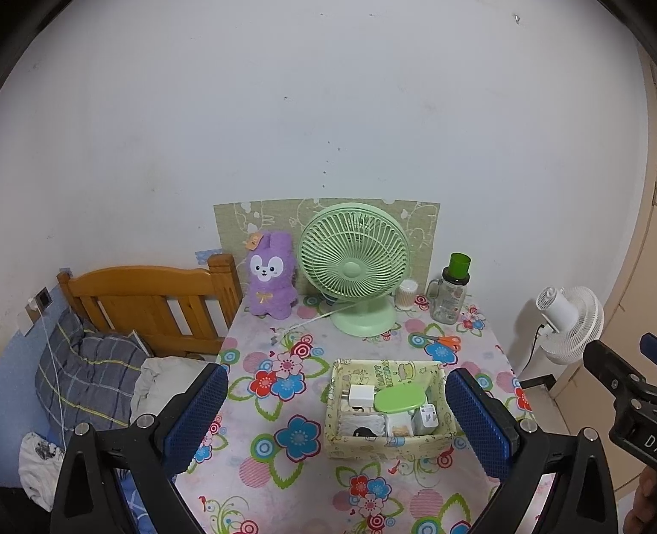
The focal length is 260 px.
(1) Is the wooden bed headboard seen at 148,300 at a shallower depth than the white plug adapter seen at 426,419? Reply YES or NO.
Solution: NO
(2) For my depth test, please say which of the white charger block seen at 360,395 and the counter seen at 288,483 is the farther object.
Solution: The white charger block is deeper.
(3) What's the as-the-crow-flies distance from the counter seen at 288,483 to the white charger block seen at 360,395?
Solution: roughly 0.205 m
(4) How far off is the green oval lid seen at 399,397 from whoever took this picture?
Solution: I'd estimate 0.405 m.
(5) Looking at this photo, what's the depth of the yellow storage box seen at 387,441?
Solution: 0.297 m from the camera.
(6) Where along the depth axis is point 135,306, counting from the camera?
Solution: Roughly 0.773 m.
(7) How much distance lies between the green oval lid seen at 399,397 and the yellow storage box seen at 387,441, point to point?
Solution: Somewhere around 0.117 m.
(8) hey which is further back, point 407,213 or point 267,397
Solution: Point 407,213, by depth.
